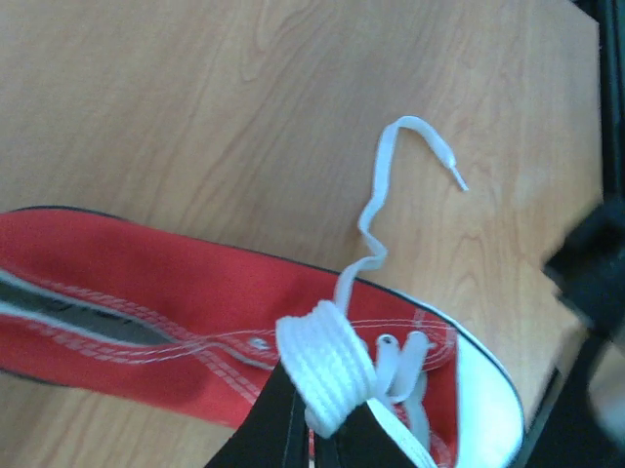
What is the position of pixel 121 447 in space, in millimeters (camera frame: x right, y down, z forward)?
(-76, 85, 153)

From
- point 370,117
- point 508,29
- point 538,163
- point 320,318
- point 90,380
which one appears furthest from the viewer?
point 508,29

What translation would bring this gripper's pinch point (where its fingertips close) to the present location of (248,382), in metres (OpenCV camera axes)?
(-0.020, 0.013, 0.029)

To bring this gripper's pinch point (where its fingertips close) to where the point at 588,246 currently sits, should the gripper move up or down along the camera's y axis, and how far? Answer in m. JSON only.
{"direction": "up", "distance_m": 0.032}

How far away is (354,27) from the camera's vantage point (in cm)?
27.4

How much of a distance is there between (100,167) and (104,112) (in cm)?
3.0

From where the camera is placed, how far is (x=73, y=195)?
0.561 ft

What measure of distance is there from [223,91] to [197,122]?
0.087 feet

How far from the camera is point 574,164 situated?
0.338 metres

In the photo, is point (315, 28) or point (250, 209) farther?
point (315, 28)

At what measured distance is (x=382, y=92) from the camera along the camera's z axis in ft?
0.875

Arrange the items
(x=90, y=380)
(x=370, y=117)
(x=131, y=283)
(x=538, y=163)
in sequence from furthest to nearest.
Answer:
1. (x=538, y=163)
2. (x=370, y=117)
3. (x=131, y=283)
4. (x=90, y=380)

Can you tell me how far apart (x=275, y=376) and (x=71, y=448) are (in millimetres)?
123

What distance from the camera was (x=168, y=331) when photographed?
0.138 metres

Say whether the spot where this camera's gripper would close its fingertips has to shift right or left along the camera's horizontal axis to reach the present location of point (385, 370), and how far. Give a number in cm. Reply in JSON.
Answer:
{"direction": "right", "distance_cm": 3.1}

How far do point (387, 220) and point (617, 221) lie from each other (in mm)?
144

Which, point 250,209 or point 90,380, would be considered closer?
point 90,380

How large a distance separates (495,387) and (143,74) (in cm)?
23.8

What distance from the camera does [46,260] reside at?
0.385 feet

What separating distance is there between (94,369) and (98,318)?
2.0 centimetres

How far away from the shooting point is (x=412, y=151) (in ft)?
0.861

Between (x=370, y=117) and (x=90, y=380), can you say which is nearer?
(x=90, y=380)

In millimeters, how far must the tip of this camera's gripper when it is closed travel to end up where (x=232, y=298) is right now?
66

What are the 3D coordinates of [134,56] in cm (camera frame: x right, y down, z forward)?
(-9.3, -9.6, 20.1)

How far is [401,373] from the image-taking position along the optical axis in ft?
0.524

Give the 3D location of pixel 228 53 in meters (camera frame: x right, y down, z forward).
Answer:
(-0.048, -0.108, 0.225)

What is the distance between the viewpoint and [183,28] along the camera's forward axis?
0.217 metres
